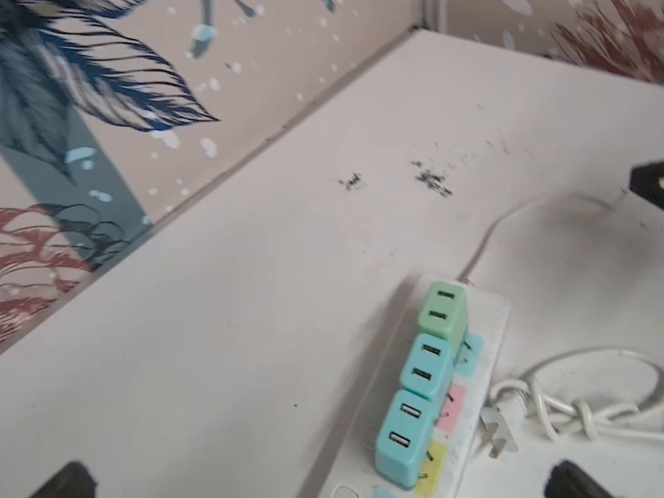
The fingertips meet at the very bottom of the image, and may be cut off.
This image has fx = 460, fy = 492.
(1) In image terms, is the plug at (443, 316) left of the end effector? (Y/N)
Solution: N
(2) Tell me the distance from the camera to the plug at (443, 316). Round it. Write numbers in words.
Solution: thirty-two centimetres
